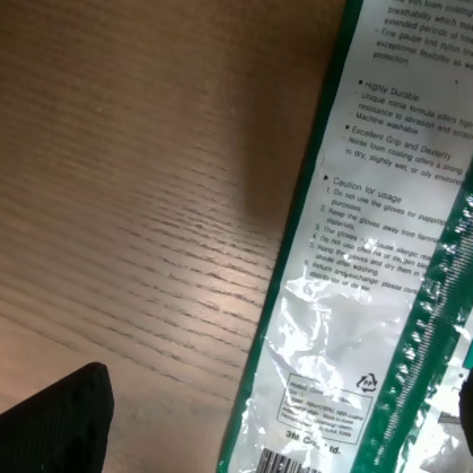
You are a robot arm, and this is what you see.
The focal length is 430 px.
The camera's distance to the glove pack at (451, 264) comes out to 6 in.
